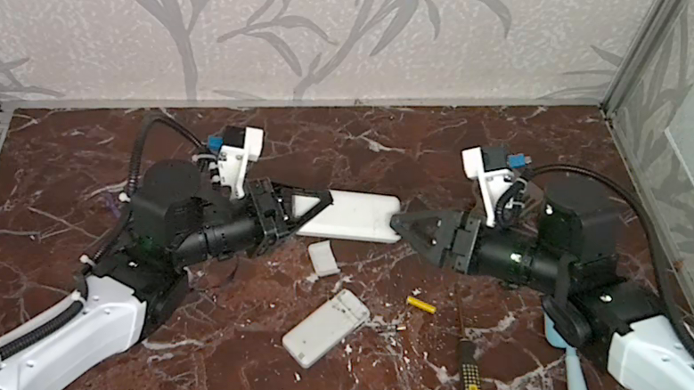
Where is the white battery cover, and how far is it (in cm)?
(322, 256), 103.7 cm
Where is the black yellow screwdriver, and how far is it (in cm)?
(469, 351), 93.7 cm
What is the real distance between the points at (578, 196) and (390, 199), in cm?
21.7
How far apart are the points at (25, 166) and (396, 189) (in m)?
0.65
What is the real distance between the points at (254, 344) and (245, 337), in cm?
1.6
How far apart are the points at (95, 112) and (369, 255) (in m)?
0.59
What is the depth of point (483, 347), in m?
0.94
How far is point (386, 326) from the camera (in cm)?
95.3
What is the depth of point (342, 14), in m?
1.14
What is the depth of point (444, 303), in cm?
98.7
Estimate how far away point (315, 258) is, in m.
1.03
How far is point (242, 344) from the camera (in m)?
0.95
